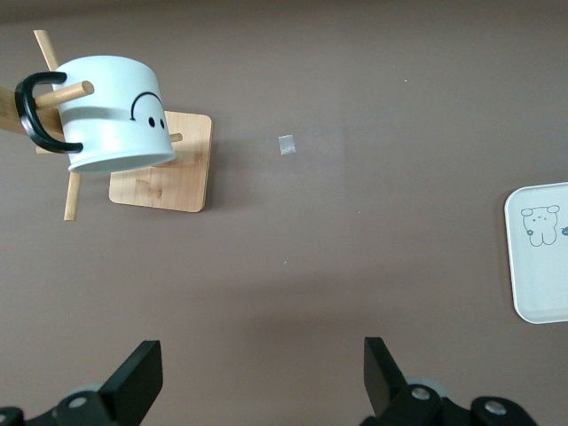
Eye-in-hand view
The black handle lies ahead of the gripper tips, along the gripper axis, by 91 mm.
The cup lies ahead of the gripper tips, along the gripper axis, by 123 mm.
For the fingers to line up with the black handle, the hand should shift 171 mm to the left.
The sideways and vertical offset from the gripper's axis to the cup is 128 mm to the left and 124 mm up.
